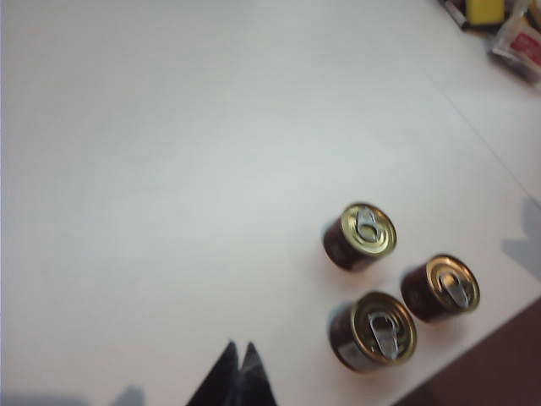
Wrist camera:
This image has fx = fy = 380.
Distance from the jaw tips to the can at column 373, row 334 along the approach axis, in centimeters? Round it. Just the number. 13
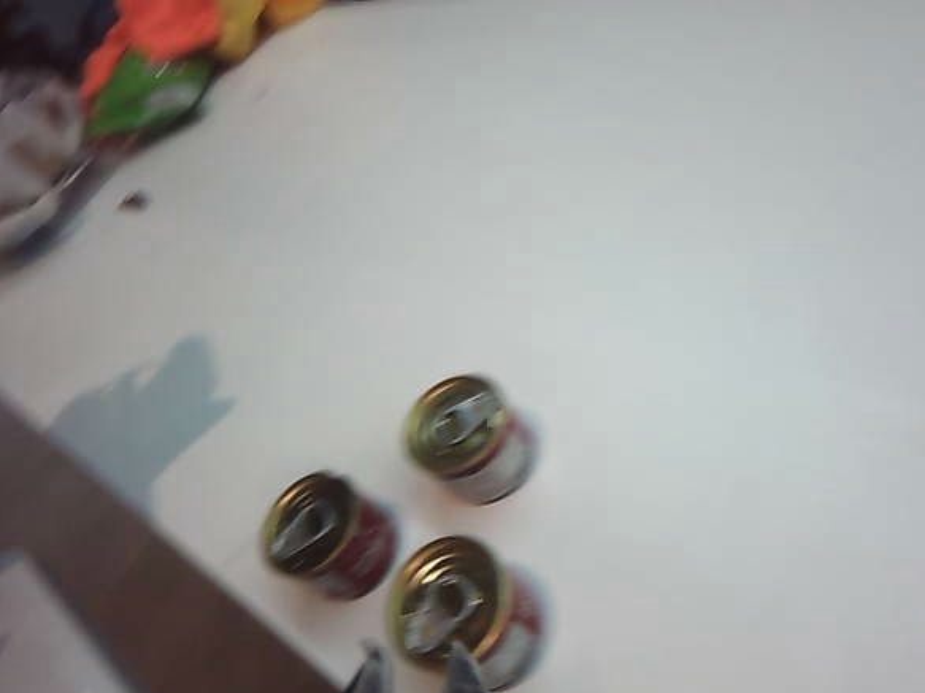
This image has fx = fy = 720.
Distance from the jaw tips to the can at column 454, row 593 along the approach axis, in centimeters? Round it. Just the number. 14
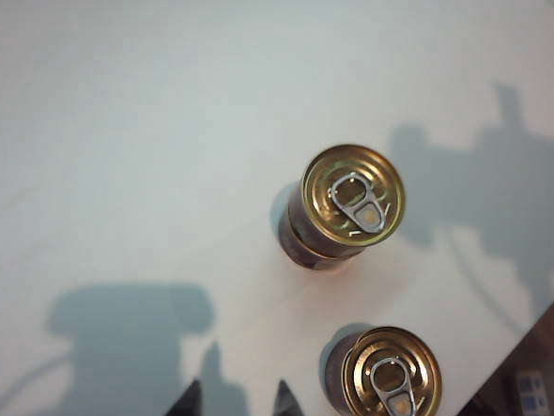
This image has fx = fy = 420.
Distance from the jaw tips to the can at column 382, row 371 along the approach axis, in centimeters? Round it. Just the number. 10
